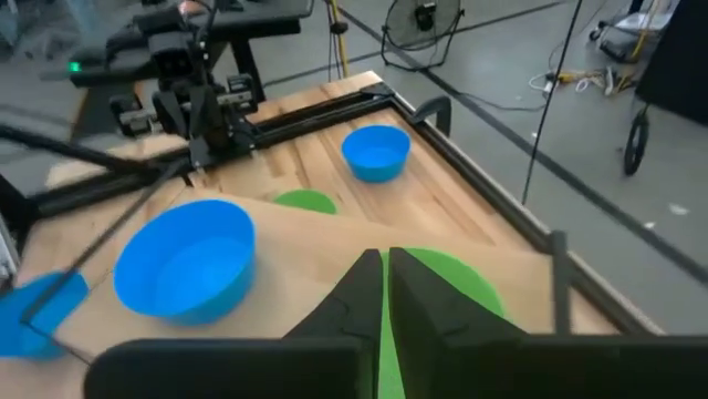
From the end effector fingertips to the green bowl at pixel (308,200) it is 17.6 in.
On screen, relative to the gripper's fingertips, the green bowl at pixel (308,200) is higher.
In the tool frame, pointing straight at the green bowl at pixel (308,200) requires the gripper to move down.
